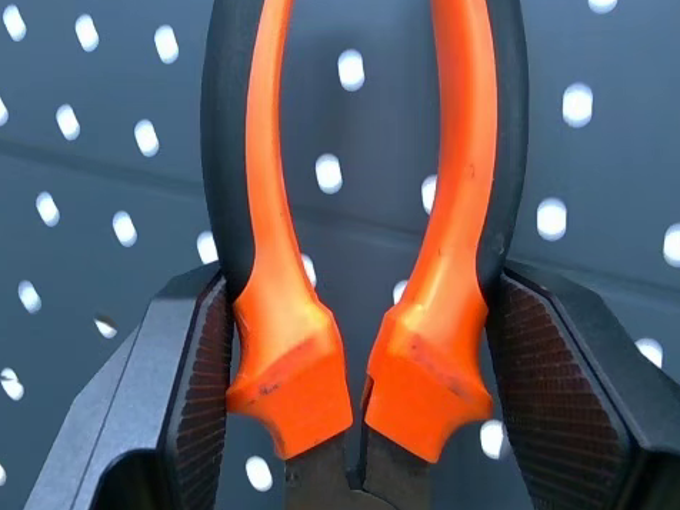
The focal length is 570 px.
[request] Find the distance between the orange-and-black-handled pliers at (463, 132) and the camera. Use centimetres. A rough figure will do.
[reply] about 8 centimetres
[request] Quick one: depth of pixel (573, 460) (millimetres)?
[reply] about 72 millimetres
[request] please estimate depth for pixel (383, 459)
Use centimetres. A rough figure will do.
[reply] about 9 centimetres
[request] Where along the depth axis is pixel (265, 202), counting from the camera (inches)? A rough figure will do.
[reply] about 3 inches
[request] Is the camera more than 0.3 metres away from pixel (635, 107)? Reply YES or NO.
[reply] NO
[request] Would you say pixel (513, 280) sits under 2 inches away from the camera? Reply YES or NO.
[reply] NO
